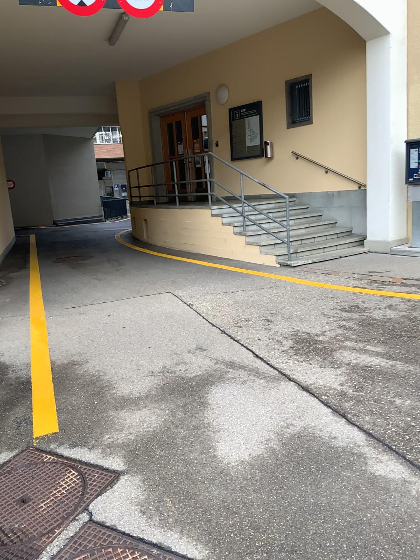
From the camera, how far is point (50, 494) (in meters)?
2.38

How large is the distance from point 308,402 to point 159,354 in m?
1.45

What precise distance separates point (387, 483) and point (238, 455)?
0.78 metres

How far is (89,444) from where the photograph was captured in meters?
2.79

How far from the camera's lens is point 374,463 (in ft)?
8.01

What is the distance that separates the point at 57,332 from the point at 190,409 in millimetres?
2149

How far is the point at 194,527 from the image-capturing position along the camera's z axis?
6.85 ft

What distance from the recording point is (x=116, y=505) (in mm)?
2258

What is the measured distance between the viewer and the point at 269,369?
3611mm

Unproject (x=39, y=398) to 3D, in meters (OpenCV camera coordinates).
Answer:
(-1.03, 0.75, 2.82)

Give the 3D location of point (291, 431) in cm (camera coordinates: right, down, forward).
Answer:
(49, 94, 279)

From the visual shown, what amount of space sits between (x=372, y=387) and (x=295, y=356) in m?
0.73

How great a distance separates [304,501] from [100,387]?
183cm

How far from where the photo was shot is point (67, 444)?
9.20ft

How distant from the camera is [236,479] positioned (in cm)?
239

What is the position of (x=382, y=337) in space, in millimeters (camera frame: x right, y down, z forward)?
(1535, 557, 4109)

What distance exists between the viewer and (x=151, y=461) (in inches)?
101
